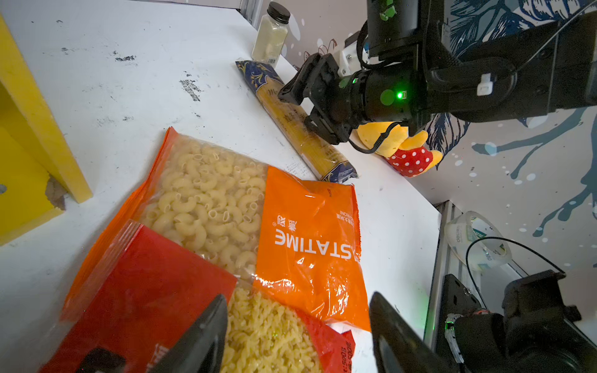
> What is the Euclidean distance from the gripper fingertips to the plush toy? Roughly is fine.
approximately 0.44 meters
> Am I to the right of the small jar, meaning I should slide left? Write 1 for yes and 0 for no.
1
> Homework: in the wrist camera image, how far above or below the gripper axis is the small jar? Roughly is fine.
up by 0.15 meters
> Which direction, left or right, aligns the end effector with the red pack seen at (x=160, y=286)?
left
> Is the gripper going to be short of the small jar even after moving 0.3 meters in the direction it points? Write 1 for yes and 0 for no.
1
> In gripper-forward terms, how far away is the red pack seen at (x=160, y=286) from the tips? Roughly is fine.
approximately 0.04 meters
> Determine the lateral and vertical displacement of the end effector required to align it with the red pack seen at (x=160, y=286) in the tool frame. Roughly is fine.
left by 0.10 meters and down by 0.05 meters
